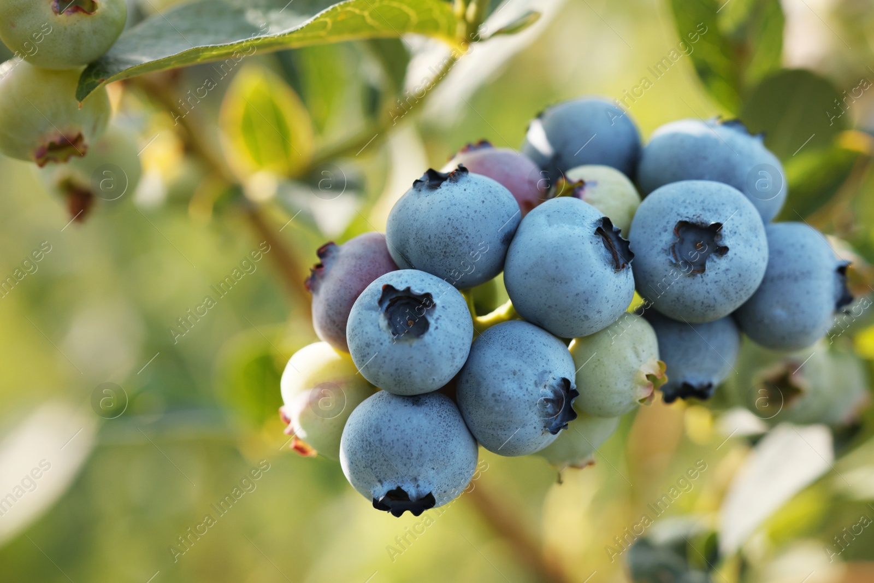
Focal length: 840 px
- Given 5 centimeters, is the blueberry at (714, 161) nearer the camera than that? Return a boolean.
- false
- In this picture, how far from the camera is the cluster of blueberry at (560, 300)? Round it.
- Estimated at 8 centimeters.
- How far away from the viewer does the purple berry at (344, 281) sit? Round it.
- Looks like 9 centimeters.
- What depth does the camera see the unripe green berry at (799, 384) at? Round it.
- About 11 centimeters from the camera.
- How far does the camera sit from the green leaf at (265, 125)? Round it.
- The depth is 15 centimeters.
